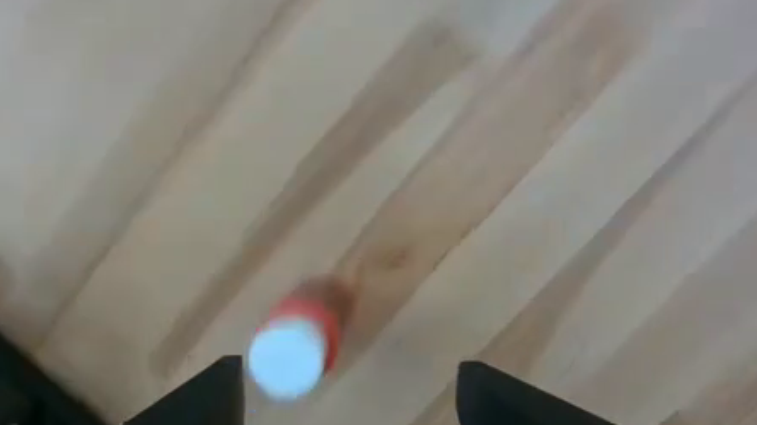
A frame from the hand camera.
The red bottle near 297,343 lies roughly 3 in from the fingertips.
